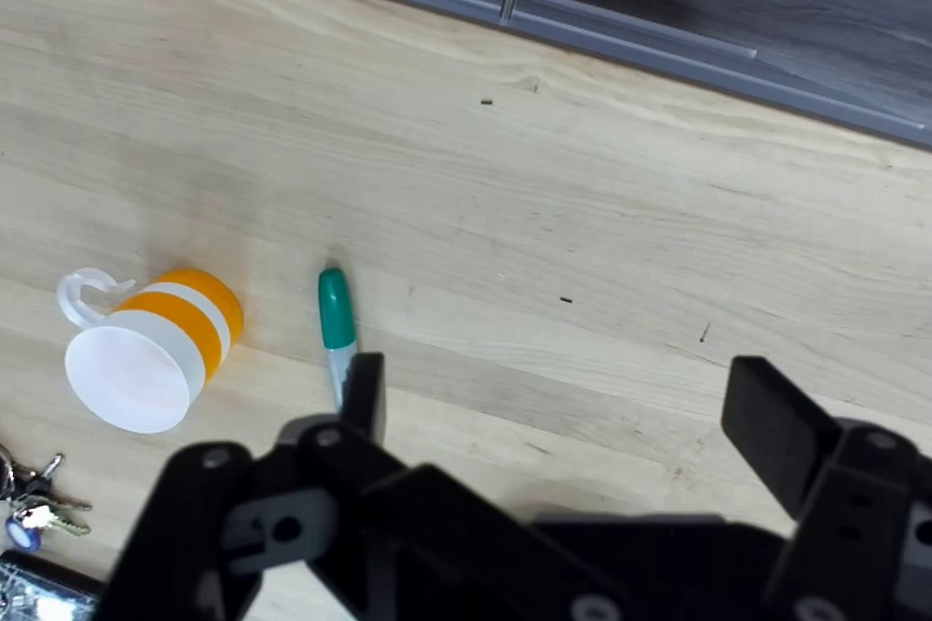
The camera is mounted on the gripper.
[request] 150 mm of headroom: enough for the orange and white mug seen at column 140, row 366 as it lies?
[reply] Yep
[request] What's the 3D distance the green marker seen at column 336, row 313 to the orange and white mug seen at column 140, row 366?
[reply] 114 mm
